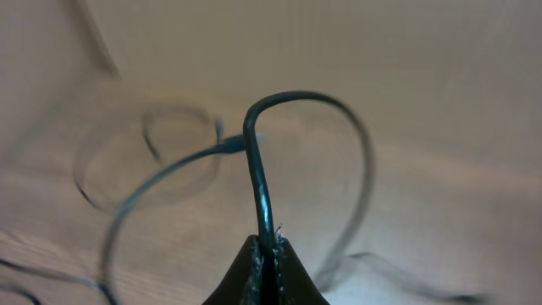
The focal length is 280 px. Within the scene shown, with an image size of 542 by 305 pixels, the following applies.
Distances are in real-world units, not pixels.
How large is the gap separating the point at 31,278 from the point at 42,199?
5.31 inches

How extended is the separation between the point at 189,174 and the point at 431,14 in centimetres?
46.6

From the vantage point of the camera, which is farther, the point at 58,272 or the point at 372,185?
the point at 372,185

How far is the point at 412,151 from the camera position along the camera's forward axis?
0.573m

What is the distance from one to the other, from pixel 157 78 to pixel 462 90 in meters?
0.610

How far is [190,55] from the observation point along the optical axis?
55.5 centimetres

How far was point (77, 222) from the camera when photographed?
0.450 m

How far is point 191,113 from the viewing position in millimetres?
612

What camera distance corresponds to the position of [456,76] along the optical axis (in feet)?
1.457

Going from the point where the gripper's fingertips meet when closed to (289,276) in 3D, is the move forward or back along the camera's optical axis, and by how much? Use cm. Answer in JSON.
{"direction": "back", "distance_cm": 3.1}

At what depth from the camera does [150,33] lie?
1.775 feet

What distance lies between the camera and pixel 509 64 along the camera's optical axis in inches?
16.13

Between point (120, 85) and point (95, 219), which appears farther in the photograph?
point (120, 85)

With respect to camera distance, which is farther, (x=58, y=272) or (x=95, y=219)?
(x=95, y=219)

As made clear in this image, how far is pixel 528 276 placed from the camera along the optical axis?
0.429 meters

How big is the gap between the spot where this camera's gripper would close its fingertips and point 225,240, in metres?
0.372

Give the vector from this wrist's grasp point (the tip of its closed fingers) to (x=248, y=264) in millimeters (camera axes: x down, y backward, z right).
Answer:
(-5, 25, -5)

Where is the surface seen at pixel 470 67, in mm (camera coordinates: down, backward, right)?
(-134, -427, 311)

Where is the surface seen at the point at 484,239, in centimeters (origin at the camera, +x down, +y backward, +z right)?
(14.7, -46.3, 36.2)

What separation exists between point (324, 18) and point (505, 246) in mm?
481

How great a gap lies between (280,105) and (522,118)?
0.431 metres

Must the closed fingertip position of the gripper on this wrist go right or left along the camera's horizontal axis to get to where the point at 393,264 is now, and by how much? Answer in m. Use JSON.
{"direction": "right", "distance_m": 0.193}

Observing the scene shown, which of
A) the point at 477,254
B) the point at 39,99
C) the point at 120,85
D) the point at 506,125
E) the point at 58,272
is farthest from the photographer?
the point at 120,85

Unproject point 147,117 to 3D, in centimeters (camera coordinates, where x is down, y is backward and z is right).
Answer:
(-7.8, -59.9, -27.1)

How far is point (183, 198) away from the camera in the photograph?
485 millimetres

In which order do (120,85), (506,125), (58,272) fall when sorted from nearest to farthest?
(58,272) → (506,125) → (120,85)

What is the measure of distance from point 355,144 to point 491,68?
25.4cm
